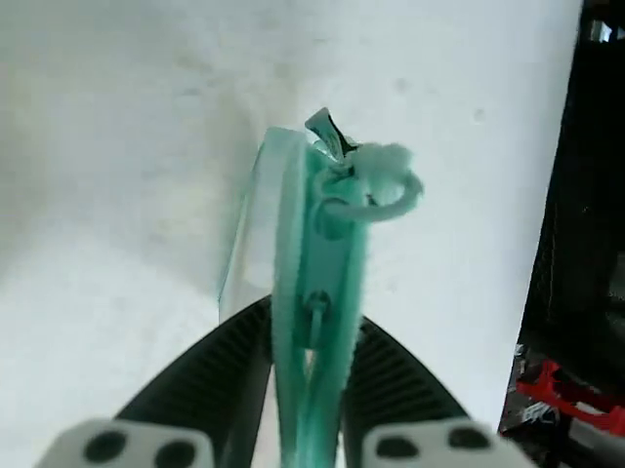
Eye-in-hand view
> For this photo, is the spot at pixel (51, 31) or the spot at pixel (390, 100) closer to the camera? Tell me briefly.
It's the spot at pixel (51, 31).
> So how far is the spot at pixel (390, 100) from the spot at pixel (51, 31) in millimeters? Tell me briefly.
Around 226 millimeters.
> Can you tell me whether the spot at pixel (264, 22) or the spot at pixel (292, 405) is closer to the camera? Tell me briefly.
The spot at pixel (292, 405), by the look of it.
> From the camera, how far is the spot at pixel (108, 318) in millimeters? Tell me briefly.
Looks like 273 millimeters.
